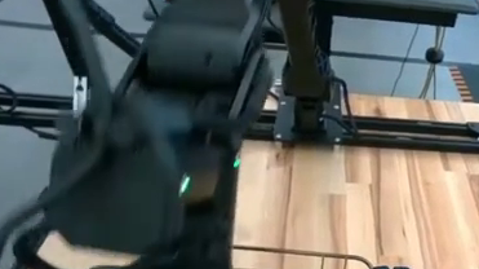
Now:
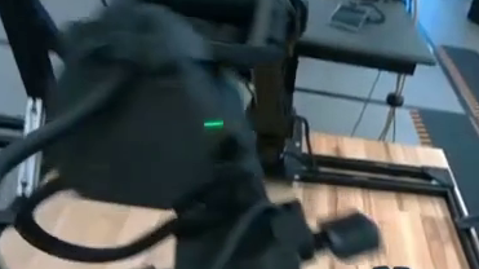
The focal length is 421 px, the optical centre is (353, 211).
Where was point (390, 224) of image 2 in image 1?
[436, 184]
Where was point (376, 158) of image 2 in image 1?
[418, 117]
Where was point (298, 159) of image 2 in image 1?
[338, 122]
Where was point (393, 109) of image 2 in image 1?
[432, 65]
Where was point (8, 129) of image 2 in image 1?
[59, 109]
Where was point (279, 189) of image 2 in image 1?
[321, 154]
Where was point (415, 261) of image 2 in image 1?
[463, 222]
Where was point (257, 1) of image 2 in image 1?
moved
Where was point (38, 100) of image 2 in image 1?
[83, 78]
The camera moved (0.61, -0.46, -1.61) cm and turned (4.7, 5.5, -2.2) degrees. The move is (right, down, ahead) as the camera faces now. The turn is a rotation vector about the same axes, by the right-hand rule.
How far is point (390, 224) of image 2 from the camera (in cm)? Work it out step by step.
Same point in image 1: (436, 184)
Lens distortion: small
With the camera's turn undone = (436, 184) rotated by (-4.7, -5.5, 2.2) degrees = (395, 221)
Parallax in x = 395 − 390 = 5 px, too small to triangulate
Depth ≈ 78.5 cm
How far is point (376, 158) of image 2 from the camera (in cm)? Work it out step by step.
Same point in image 1: (418, 117)
Lens distortion: small
With the camera's turn undone = (418, 117) rotated by (-4.7, -5.5, 2.2) degrees = (379, 155)
Parallax in x = 379 − 376 = 3 px, too small to triangulate
Depth ≈ 92.4 cm
